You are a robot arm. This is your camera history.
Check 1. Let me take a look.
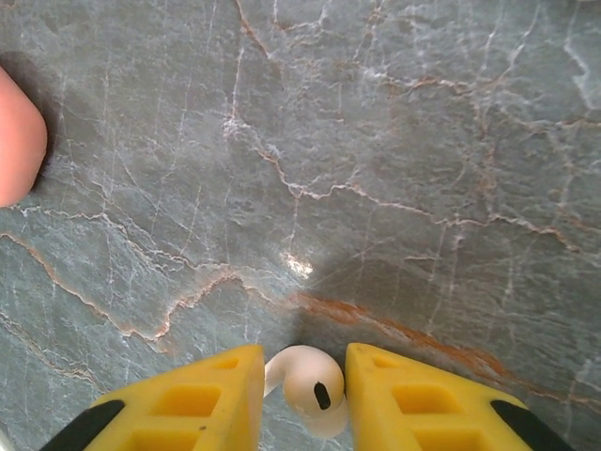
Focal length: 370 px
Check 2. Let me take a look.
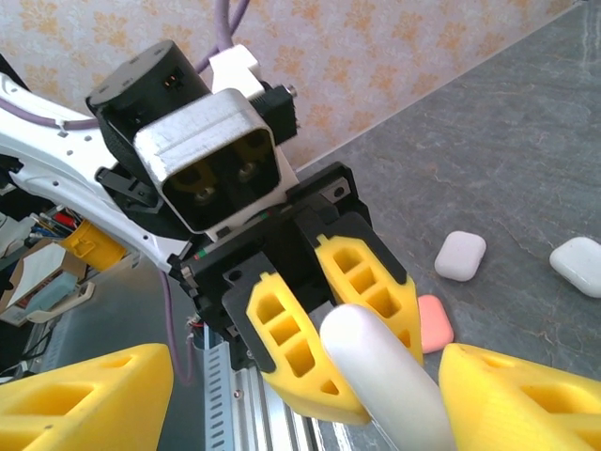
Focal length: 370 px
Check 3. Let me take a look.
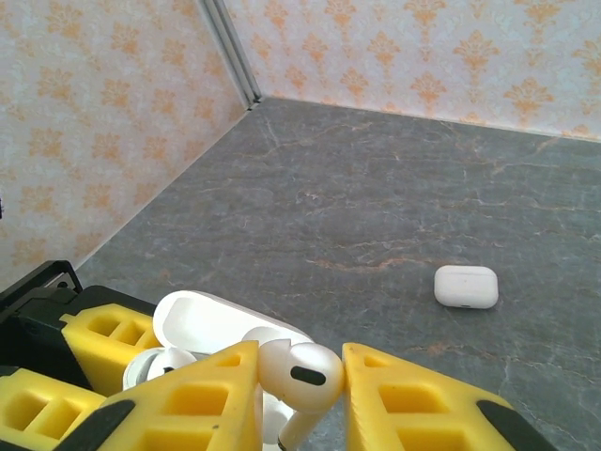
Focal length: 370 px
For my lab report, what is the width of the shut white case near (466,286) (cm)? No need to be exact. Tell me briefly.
Best guess: 4 centimetres.
